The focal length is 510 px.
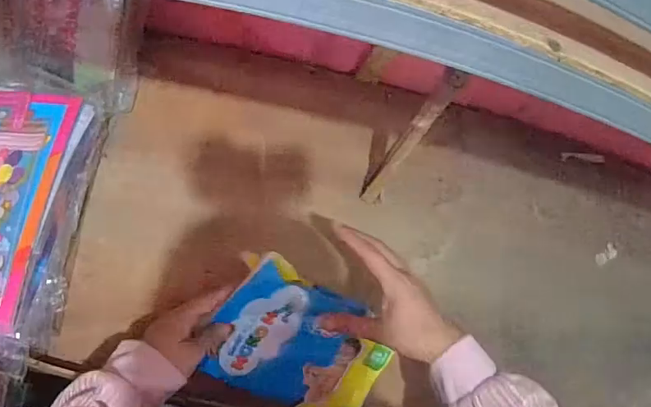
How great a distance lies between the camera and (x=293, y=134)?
69.6 centimetres

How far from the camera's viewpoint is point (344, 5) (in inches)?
9.43

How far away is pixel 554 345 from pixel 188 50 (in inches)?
26.93

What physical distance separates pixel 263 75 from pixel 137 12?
0.206 meters

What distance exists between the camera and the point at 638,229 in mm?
796

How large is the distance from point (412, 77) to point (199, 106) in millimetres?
322

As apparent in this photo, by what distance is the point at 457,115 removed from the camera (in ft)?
2.509

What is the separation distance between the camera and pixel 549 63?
0.255 m

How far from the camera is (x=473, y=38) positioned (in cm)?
24.9

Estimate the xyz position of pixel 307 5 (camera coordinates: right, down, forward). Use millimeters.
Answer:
(-8, -100, 242)

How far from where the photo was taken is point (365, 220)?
66.7 cm

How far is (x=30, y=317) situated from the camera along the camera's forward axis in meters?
0.473

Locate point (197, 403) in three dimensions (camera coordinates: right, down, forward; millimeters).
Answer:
(-131, 211, 487)

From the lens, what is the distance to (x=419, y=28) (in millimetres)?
249

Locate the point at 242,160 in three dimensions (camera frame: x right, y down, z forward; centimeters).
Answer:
(-11.0, -5.8, 66.1)
